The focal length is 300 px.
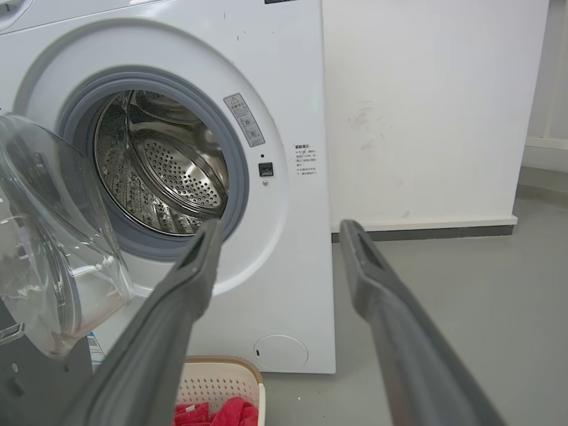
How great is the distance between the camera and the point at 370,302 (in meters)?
0.086

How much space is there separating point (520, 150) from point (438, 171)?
0.258 metres

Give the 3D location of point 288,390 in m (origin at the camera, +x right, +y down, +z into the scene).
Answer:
(0.008, 0.389, 0.663)

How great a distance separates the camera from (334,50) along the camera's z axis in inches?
36.46

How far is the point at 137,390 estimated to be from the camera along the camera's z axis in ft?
0.201

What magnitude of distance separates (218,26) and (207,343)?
59.5cm

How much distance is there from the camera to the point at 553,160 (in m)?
1.400

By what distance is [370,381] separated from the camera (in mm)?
666

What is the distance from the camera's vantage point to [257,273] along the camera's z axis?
55.8 cm

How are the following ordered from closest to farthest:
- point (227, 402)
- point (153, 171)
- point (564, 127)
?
point (227, 402), point (153, 171), point (564, 127)

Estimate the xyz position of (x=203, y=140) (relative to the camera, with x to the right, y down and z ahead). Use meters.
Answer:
(-0.236, -0.211, 0.876)

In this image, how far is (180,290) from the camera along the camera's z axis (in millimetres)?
86

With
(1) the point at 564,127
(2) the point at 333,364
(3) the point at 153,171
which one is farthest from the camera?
(1) the point at 564,127

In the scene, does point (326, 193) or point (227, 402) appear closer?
point (326, 193)

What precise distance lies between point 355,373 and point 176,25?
745mm

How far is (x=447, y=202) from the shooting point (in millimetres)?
1094

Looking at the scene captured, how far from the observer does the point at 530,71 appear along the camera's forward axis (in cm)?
90.4

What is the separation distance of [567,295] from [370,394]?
2.093 ft

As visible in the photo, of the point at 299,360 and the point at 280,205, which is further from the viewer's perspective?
the point at 299,360

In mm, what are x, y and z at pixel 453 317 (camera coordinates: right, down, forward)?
(443, 273, 801)

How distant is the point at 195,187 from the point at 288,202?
20.39 inches

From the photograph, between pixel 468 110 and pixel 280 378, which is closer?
pixel 280 378

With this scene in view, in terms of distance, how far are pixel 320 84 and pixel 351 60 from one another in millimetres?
613
